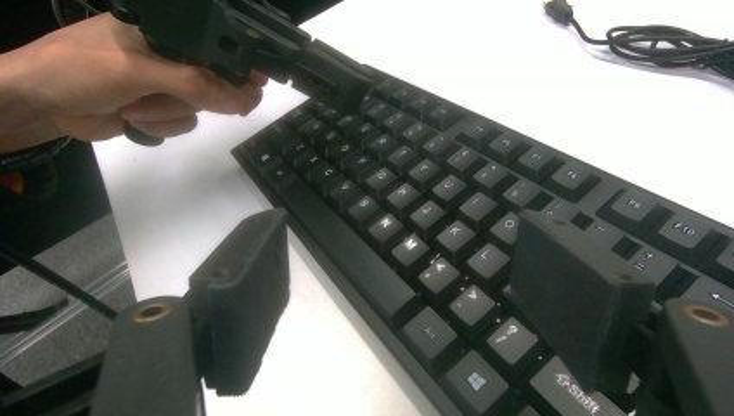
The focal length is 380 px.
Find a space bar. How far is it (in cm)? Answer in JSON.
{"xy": [381, 286], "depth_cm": 16.5}
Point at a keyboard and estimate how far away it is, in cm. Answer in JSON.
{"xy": [404, 181], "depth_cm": 20.8}
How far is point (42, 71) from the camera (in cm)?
18.9
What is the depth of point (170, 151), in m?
0.328
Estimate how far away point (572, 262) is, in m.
0.074
